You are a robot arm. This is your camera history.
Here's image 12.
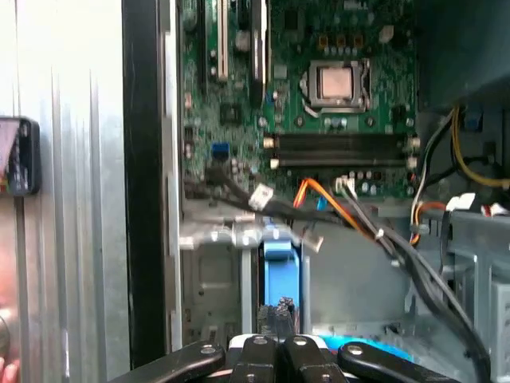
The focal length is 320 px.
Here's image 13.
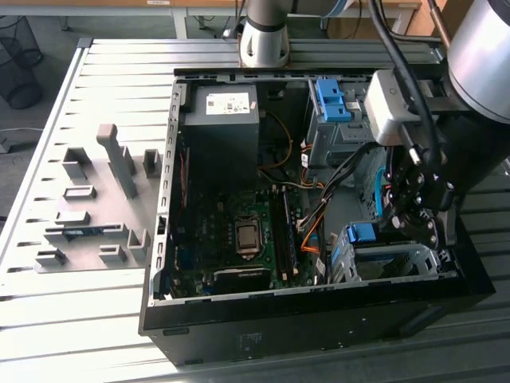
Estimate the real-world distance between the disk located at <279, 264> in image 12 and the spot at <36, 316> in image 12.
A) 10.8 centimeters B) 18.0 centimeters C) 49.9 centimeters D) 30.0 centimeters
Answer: D
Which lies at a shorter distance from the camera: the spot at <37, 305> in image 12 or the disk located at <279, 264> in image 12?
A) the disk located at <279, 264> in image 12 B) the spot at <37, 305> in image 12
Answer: A
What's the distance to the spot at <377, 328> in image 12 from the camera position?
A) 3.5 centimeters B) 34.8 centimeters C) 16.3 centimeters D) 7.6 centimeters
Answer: B
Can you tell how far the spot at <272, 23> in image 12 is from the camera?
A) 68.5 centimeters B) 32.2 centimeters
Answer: B
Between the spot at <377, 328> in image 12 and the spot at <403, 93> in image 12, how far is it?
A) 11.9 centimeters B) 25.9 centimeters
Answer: B
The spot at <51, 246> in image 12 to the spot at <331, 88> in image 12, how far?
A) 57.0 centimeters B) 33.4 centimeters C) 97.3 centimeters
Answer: B
